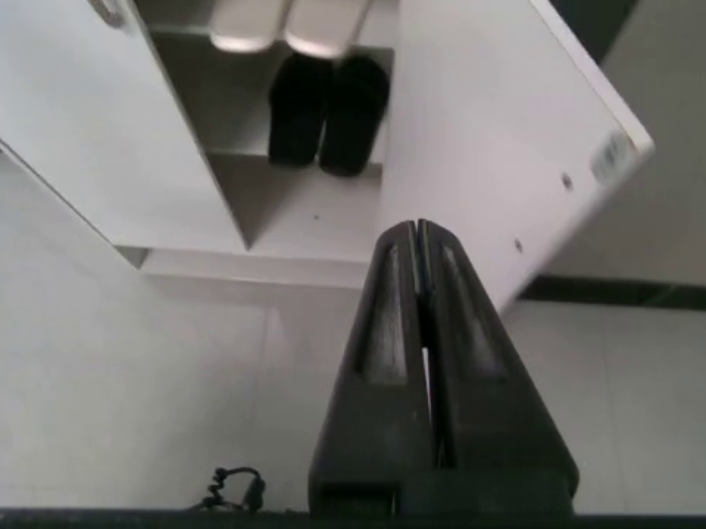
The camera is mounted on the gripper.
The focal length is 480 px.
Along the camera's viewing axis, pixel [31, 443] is 97 centimeters out.
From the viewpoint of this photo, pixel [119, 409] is 98 centimeters away.
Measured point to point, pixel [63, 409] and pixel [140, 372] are 16 centimeters apart.
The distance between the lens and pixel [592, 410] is 98 centimeters.
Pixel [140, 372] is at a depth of 100 centimeters.
